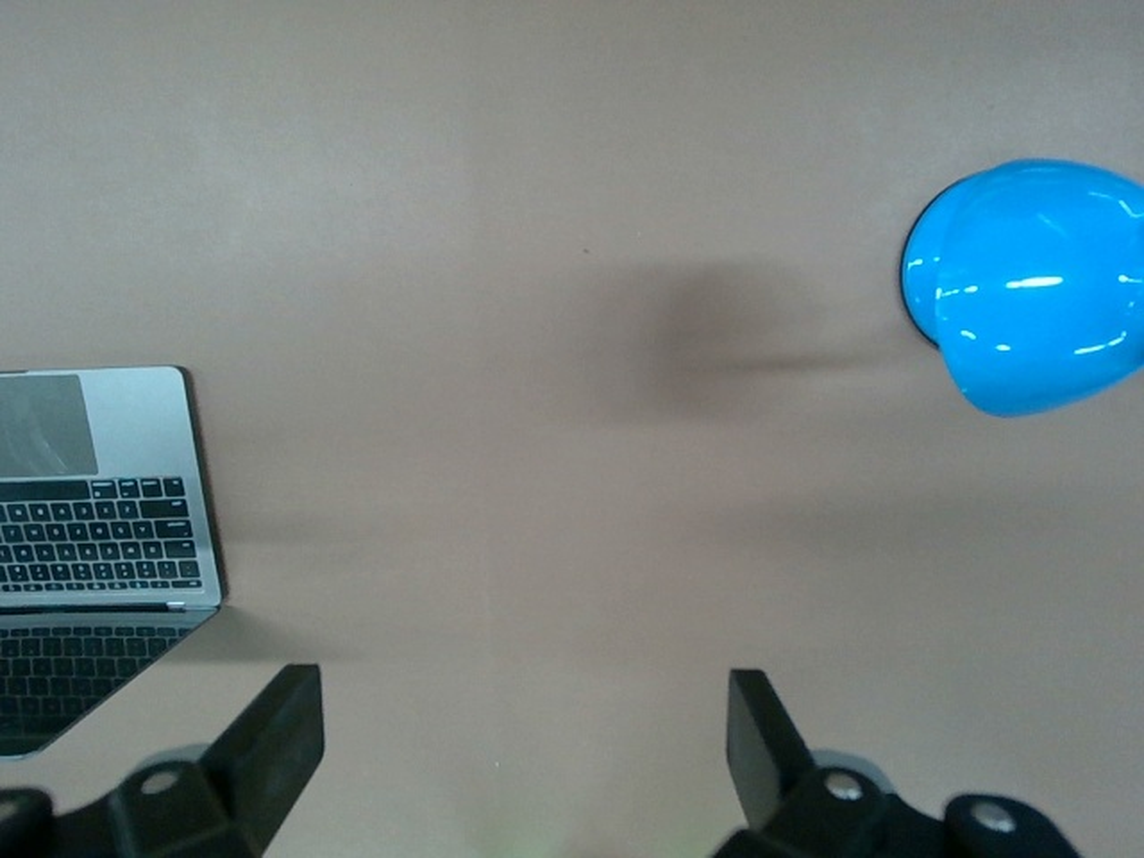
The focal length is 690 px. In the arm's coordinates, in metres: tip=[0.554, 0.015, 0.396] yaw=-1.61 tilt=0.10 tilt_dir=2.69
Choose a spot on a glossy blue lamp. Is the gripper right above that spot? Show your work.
Glossy blue lamp: at (1021, 288)
Going straight down, the gripper lands at: (578, 402)
Gap right in the picture ≈ 0.202 m
Gap up in the picture ≈ 0.089 m
Picture right, in the arm's axes = (cos(yaw), sin(yaw)) = (cos(-1.61), sin(-1.61)) = (-0.039, -0.999)
Picture up, in the arm's axes = (-sin(yaw), cos(yaw)) = (0.999, -0.039)
Move = gap right × picture right + gap up × picture up = 0.202 × (-0.039, -0.999) + 0.089 × (0.999, -0.039) = (0.081, -0.205) m
Target = tip + move = (0.554, 0.015) + (0.081, -0.205) = (0.635, -0.190) m
Distance to move = √(0.081² + (-0.205)²) = 0.220 m
Lined up (within 0.02 m)? 0.220 ≥ 0.02, so no
